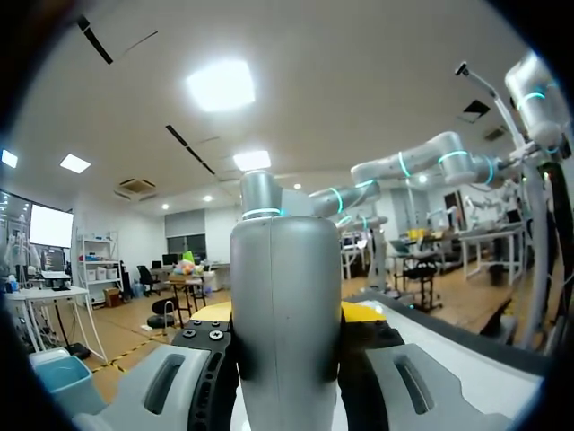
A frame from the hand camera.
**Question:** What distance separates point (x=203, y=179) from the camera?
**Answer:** 359.0 centimeters.

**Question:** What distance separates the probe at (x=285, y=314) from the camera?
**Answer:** 6.7 centimeters.

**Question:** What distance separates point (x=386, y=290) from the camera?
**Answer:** 201.5 centimeters.

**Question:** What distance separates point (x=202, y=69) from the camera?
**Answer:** 113.6 centimeters.

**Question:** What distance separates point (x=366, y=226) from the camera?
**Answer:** 193.4 centimeters.

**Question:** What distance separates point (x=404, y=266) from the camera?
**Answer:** 243.4 centimeters.

